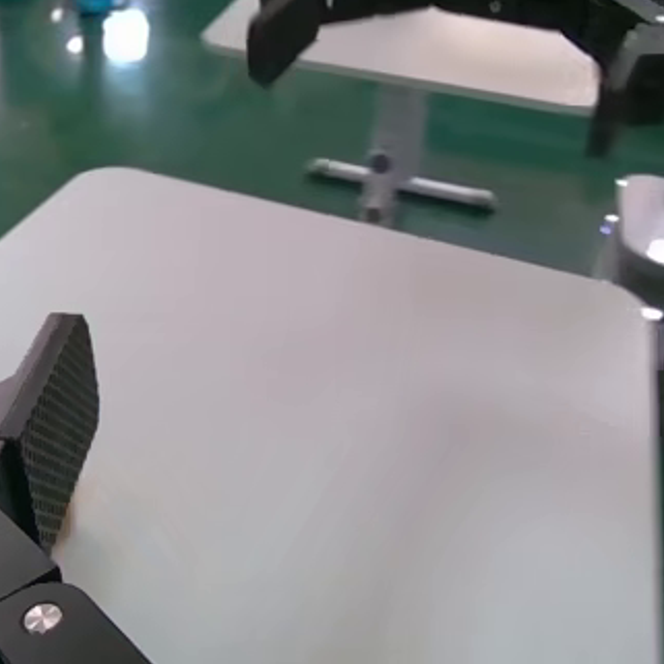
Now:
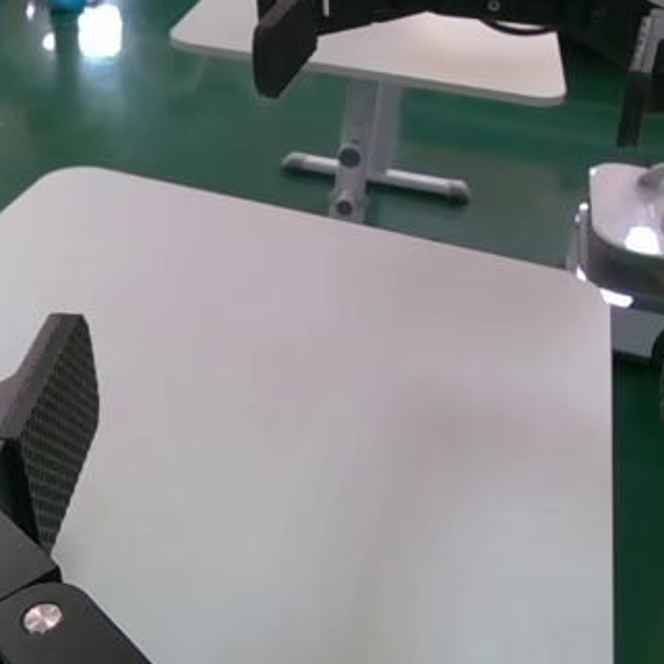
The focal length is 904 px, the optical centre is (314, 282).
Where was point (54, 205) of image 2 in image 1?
[84, 206]
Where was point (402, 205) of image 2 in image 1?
[429, 214]
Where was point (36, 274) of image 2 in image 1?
[65, 273]
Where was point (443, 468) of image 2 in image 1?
[479, 480]
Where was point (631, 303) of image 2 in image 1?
[663, 316]
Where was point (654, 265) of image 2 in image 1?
out of view
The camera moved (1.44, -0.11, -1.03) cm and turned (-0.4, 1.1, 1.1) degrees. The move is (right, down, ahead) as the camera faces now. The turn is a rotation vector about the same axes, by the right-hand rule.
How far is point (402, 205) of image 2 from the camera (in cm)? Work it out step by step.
Match in image 1: (429, 214)
Lens distortion: small
Corrected for the turn = (429, 214) rotated by (0.4, -1.1, -1.1) degrees = (410, 206)
Shift in x = 410 - 402 = 8 px, too small to triangulate
Estimated depth ≈ 263.9 cm
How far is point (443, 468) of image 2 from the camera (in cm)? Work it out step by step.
Match in image 1: (479, 480)
Lens distortion: small
Corrected for the turn = (479, 480) rotated by (0.4, -1.1, -1.1) degrees = (465, 470)
Shift in x = 465 - 443 = 22 px
Pixels from centre = 465 - 314 = 151 px
Depth = (focal length · move right - pixels from centre · move ahead) / shift = (904 · 1.44 - 151 · (-1.03)) / 22 = (1301.76 - (-155.53)) / 22 = 1457.29 / 22 = 66.2 cm
